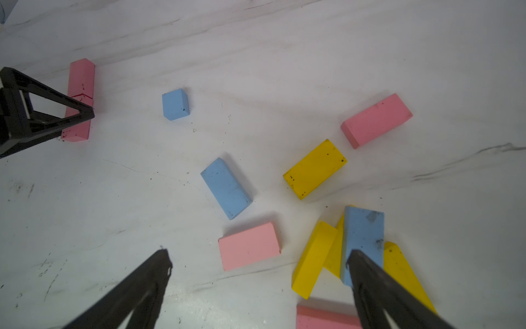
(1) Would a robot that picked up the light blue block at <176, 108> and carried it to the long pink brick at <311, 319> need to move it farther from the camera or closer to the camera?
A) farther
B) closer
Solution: B) closer
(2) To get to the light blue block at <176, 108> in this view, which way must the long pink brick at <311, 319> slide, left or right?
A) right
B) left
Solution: B) left
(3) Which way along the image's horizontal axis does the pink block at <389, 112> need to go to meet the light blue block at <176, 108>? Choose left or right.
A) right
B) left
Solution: B) left
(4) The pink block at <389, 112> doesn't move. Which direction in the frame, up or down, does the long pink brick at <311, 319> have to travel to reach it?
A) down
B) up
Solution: B) up
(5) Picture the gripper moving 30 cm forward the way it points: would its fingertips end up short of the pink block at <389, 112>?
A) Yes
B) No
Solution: B) No
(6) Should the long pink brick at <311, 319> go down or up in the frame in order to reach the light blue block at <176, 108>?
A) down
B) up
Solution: B) up
